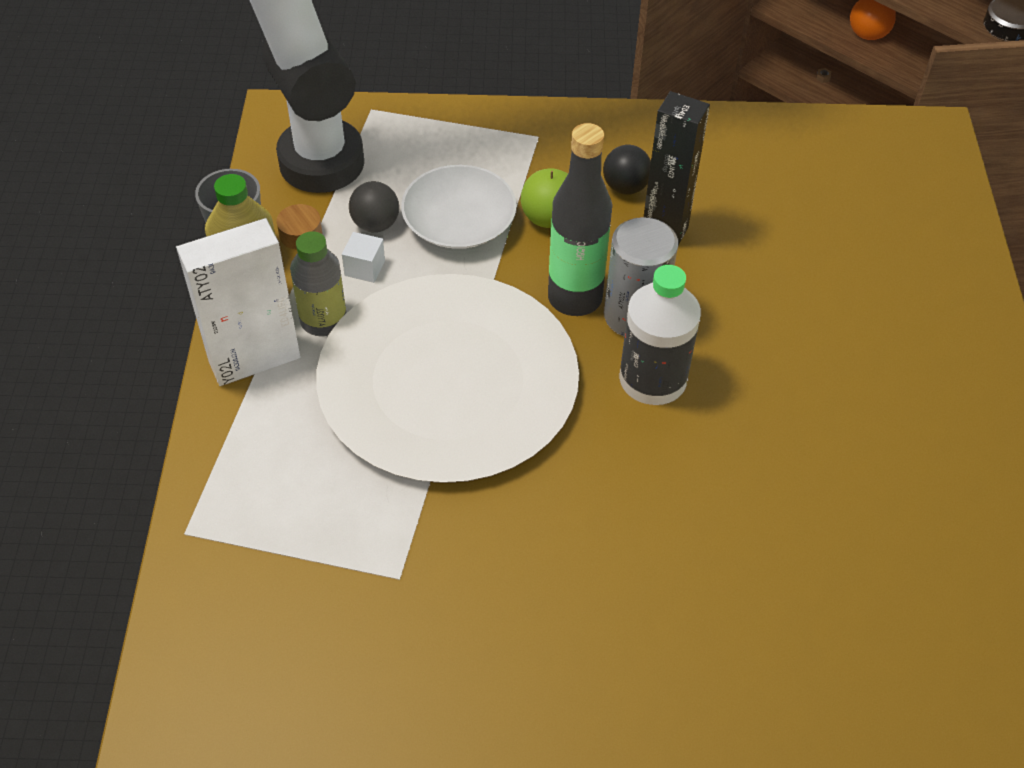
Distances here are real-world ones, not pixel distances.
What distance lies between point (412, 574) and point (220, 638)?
0.18m

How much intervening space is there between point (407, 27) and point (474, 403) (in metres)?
2.01

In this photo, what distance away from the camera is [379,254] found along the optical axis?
1390 millimetres

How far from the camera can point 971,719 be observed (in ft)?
3.62

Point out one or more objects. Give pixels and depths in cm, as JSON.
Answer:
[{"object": "cube", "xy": [363, 257], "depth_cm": 137.2}]

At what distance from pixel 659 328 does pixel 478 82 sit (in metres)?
1.89

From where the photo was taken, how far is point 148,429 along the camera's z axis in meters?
2.37

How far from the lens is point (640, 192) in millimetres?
1489

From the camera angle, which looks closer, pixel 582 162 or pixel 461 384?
pixel 582 162

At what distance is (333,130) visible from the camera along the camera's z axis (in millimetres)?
1440

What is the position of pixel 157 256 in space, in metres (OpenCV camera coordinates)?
(-0.729, -0.262, 2.629)

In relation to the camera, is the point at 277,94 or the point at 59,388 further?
the point at 59,388

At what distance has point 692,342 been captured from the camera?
1.25 meters

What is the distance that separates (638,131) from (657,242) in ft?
1.06

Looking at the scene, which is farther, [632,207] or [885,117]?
[885,117]

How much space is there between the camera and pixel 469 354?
4.374ft

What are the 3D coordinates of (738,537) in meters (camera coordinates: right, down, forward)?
(0.215, 0.145, 1.211)

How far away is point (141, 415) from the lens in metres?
2.39
